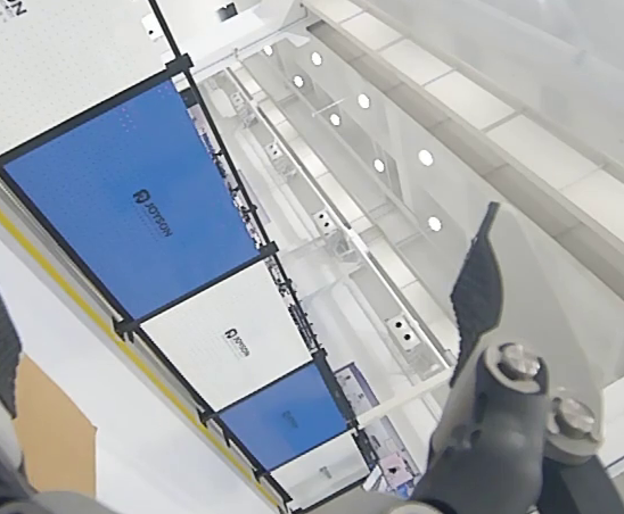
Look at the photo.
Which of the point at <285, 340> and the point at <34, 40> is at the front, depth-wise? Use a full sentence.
For the point at <285, 340> versus the point at <34, 40>, closer to the camera is the point at <34, 40>.
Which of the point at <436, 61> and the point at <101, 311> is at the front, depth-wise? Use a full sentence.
For the point at <436, 61> versus the point at <101, 311>, closer to the camera is the point at <101, 311>.
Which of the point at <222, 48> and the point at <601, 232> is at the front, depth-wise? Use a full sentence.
For the point at <222, 48> versus the point at <601, 232>, closer to the camera is the point at <601, 232>.
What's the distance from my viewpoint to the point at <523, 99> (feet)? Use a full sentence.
Measured from the camera, the point at <523, 99> is 36.3 feet away.
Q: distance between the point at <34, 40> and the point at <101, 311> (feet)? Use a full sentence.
A string stretched from the point at <34, 40> to the point at <101, 311> would measure 5.9 feet.
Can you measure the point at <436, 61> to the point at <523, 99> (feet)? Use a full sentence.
Going straight from the point at <436, 61> to the point at <523, 99> covers 6.7 feet.
